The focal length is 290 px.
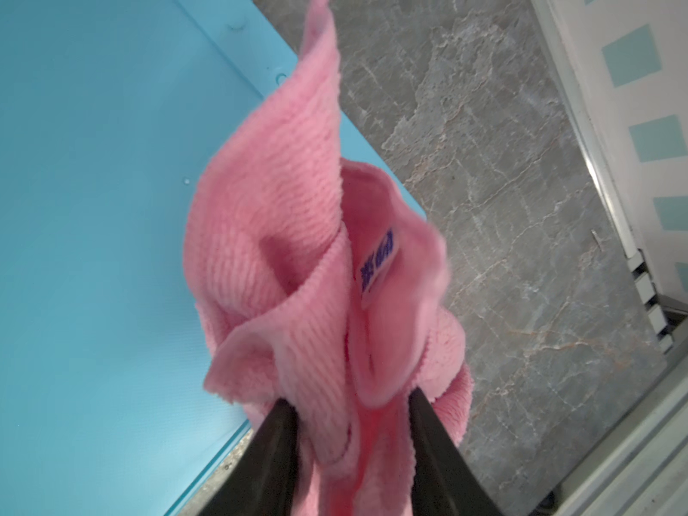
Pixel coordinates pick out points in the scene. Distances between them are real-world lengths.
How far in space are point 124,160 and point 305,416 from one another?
0.126m

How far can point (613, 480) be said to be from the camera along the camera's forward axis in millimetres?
201

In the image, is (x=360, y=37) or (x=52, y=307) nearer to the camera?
(x=52, y=307)

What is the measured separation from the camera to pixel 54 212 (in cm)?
12.3

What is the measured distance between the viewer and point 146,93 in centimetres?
12.8

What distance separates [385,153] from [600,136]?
0.157m

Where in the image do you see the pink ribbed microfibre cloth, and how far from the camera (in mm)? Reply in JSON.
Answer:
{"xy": [285, 250], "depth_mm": 74}

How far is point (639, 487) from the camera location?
20.8 centimetres

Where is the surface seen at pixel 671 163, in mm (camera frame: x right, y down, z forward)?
(218, -59, 184)

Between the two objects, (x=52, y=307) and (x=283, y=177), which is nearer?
(x=283, y=177)

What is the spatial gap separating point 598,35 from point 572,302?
15.9cm

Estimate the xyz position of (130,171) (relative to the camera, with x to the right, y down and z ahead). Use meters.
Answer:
(-0.093, -0.035, 0.128)

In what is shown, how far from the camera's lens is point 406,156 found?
15.6 cm

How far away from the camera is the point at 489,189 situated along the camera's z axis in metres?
0.167

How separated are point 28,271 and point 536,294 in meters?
0.257

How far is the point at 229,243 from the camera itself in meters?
0.068

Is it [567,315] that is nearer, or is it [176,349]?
[176,349]

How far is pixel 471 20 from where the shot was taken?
0.524 ft
